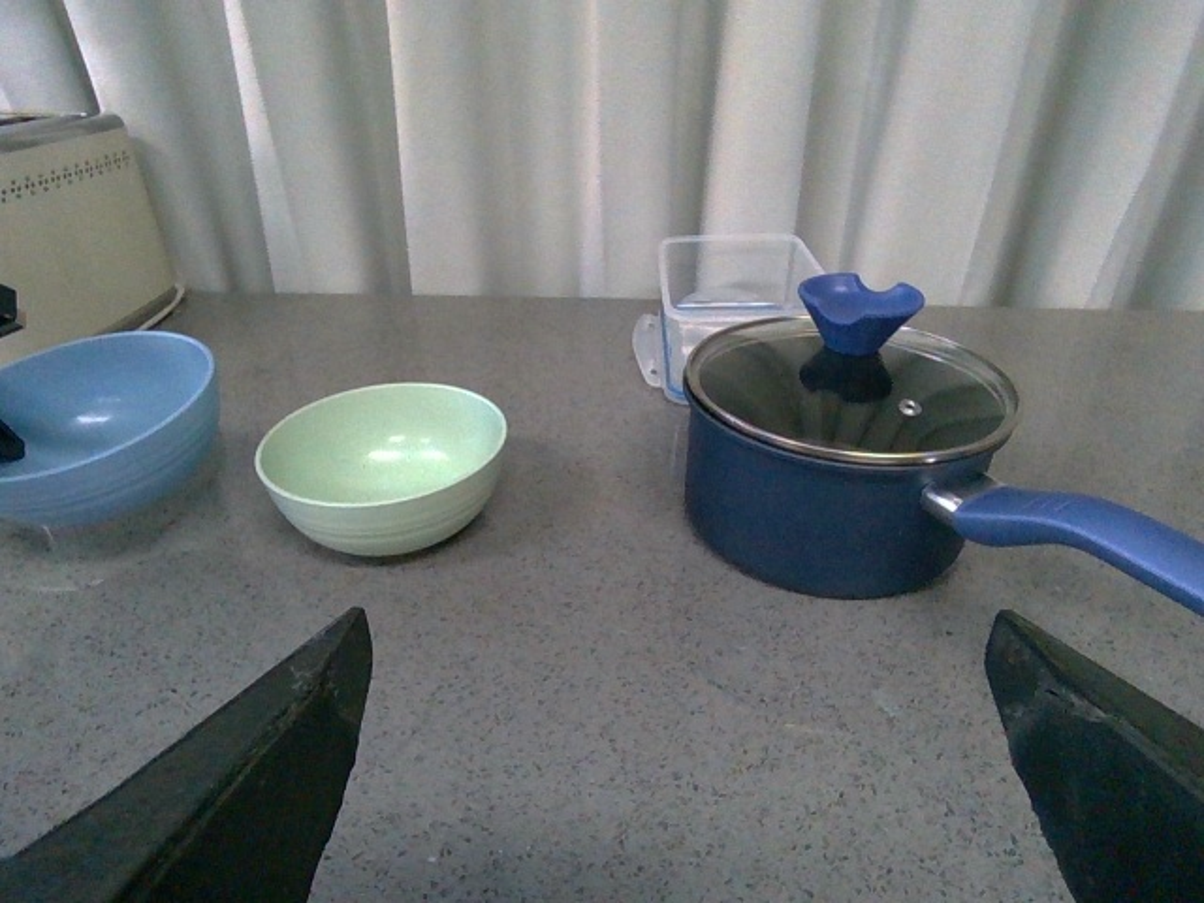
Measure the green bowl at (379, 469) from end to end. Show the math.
Real size: about 12.4 cm
Edge pixels: (256, 470), (499, 470)
Size in the image = 499 - 256 = 243 px
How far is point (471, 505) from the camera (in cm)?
39.7
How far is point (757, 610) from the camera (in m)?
0.370
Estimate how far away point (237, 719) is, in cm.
7.6
